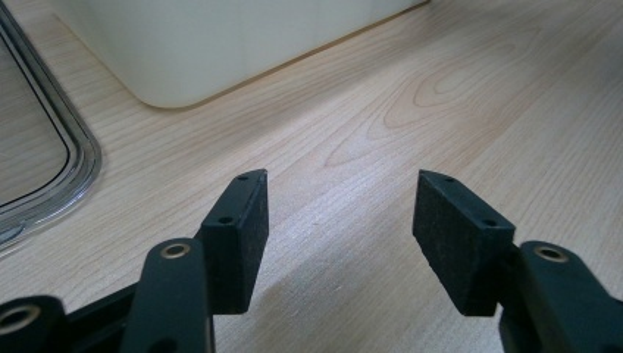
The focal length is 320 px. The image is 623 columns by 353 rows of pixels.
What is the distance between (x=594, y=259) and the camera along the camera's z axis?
0.423 feet

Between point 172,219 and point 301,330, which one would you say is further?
point 172,219

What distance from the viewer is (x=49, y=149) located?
0.149 metres

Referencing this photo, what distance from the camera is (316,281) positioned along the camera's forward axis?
117 mm

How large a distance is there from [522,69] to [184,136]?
0.231 metres

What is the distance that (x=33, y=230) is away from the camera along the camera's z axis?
0.124m

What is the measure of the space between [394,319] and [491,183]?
86 millimetres

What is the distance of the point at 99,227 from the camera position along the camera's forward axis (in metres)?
0.127

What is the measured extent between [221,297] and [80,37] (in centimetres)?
21.6

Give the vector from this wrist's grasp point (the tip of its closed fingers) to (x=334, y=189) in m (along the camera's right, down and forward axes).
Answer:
(0.000, -0.001, 0.034)

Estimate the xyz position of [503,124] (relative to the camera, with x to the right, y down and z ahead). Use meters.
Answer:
(0.112, -0.030, 0.183)

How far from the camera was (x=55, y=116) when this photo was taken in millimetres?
158

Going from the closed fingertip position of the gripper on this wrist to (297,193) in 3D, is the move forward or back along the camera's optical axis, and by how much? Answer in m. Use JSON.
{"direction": "forward", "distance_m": 0.031}

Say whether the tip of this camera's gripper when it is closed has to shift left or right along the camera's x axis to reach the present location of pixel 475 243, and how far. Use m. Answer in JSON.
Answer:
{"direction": "right", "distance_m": 0.025}

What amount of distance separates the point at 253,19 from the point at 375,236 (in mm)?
126

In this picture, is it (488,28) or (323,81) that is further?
(488,28)

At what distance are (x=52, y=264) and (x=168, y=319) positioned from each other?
0.100 metres

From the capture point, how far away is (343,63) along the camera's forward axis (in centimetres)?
21.6

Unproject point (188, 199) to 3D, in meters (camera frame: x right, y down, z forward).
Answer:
(-0.053, 0.010, 0.138)

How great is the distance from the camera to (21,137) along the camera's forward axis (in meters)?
0.153

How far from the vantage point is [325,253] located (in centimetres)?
12.5

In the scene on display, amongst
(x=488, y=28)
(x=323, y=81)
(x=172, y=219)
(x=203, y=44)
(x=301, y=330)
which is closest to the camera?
(x=301, y=330)

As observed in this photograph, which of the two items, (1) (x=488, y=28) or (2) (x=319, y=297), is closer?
(2) (x=319, y=297)

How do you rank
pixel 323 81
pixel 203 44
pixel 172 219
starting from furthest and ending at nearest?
pixel 323 81 → pixel 203 44 → pixel 172 219

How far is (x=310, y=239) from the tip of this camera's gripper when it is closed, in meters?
0.027

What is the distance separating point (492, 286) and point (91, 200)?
0.490ft

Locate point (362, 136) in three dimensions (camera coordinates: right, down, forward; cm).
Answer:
(2.8, -2.1, 17.0)
